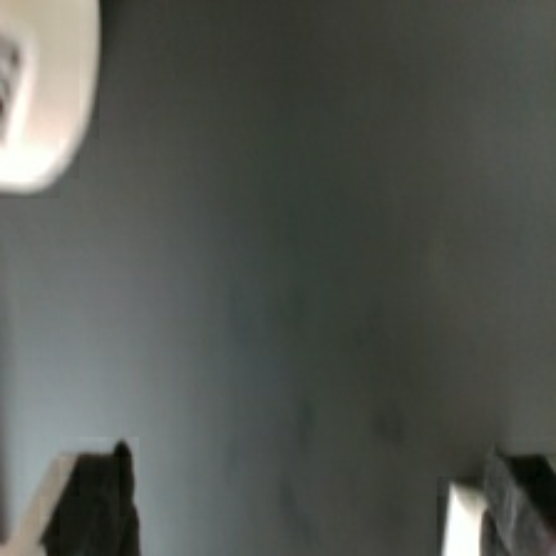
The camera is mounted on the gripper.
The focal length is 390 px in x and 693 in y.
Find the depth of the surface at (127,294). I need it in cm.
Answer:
19.8 centimeters
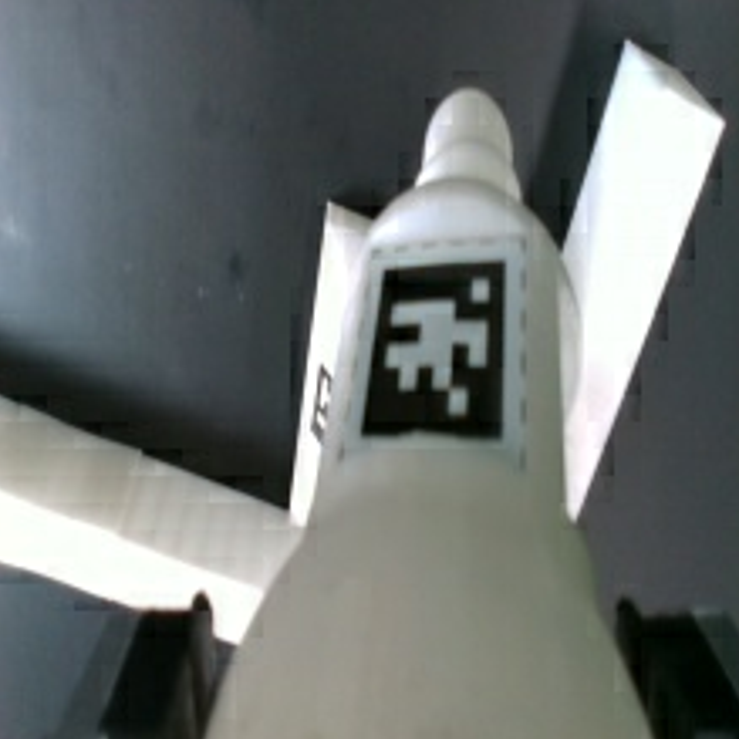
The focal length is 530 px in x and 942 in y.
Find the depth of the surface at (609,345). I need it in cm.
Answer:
18.6 centimeters
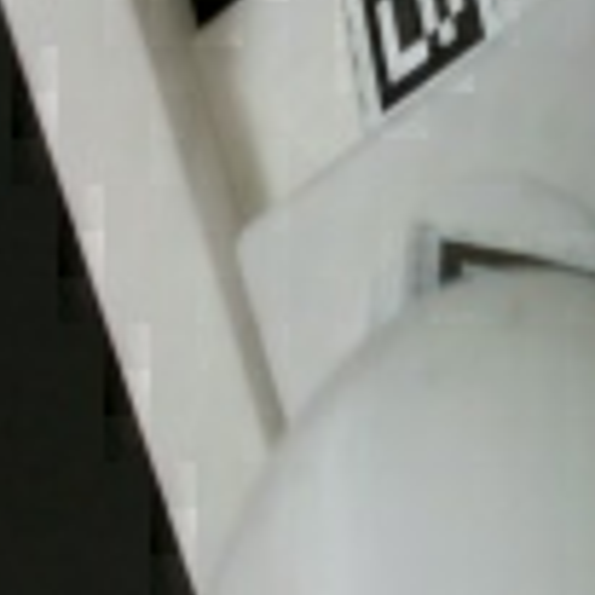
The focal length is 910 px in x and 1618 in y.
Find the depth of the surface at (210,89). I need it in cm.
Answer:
18.2 centimeters
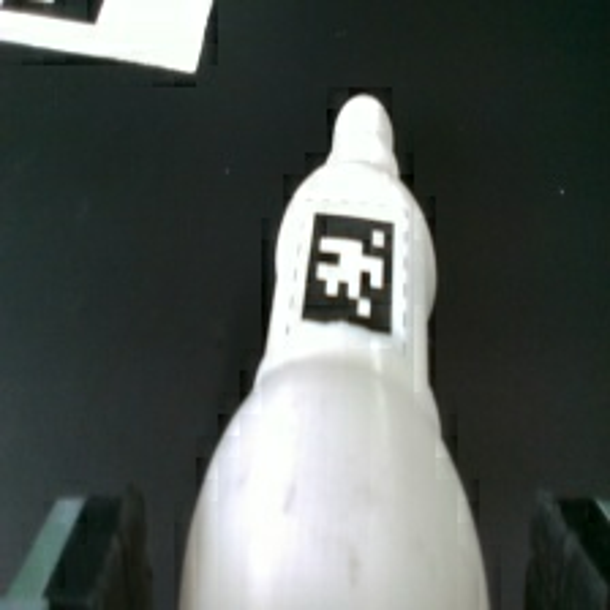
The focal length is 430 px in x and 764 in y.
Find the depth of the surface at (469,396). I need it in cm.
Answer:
13.7 centimeters
